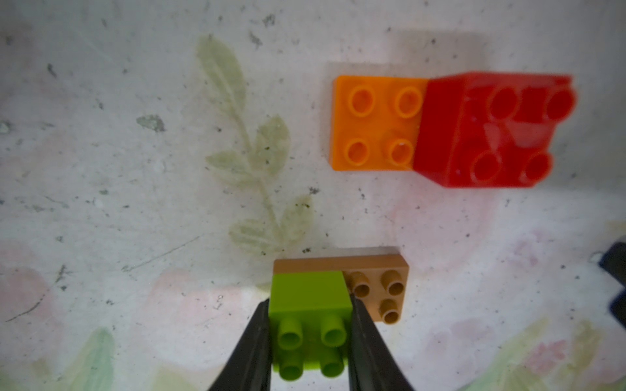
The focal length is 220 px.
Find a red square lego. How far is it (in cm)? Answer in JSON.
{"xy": [492, 117], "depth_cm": 5.9}
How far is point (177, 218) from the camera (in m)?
0.10
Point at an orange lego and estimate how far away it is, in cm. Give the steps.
Pixel: (377, 105)
Edge pixels: (332, 121), (418, 127)
Span in the image = sqrt((418 - 332)^2 + (127 - 121)^2) = 86 px
Actual span: about 3.2 cm
Depth = focal length * actual span / span in the image = 220 * 3.2 / 86 = 8.2 cm
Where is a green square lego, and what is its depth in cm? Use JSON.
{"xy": [309, 312], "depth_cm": 8.1}
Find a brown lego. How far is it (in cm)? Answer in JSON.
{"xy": [375, 274], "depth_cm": 10.3}
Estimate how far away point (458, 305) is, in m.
0.12
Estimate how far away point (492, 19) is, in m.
0.08
